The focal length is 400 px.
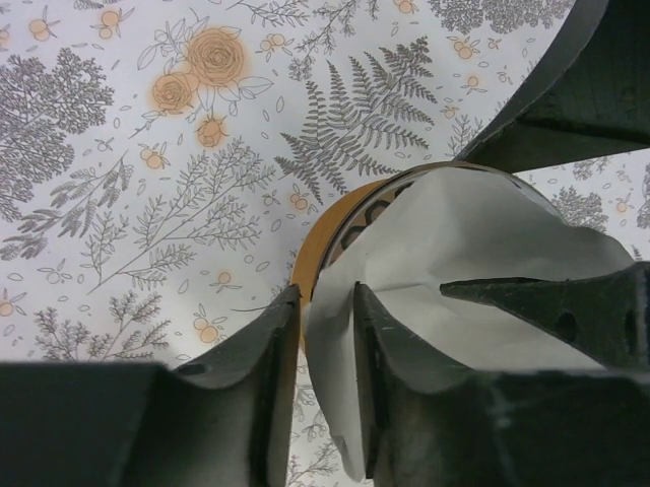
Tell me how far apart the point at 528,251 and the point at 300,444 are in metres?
0.23

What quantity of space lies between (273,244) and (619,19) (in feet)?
0.78

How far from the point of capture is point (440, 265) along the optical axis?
0.16 meters

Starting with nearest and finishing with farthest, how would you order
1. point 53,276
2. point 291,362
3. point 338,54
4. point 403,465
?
point 403,465
point 291,362
point 53,276
point 338,54

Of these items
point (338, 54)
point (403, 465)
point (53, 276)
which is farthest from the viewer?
point (338, 54)

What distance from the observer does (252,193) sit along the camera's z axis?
11.59 inches

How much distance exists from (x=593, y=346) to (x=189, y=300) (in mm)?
257

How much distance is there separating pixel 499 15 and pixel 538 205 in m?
0.27

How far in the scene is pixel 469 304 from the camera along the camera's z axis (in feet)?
0.55

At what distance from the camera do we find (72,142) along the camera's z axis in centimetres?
27.7

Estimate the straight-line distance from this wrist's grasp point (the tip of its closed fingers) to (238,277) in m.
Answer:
0.16

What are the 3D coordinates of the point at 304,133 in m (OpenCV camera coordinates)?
(-0.020, -0.084, 0.300)

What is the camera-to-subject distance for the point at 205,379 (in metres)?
0.07

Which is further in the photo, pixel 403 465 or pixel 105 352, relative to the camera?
pixel 105 352

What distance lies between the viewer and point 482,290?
0.459 ft

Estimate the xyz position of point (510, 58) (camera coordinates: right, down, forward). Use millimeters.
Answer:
(148, -154, 325)

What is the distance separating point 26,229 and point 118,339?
0.322 ft

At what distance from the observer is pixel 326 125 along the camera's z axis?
303 mm

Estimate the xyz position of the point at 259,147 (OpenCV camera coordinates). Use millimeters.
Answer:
(-53, -72, 295)

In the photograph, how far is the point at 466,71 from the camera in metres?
0.32

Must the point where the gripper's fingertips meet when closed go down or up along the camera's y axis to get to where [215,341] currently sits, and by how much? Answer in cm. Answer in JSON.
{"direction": "down", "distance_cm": 5.1}

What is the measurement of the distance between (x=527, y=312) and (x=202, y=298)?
0.23 metres

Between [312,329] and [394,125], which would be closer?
[312,329]

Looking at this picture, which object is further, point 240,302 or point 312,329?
point 240,302

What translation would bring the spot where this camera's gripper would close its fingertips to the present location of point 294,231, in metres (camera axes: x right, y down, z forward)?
(-0.026, -0.029, 0.149)

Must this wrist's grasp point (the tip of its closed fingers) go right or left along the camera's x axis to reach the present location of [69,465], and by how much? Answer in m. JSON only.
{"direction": "left", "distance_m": 0.017}

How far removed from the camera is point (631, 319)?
0.07 m
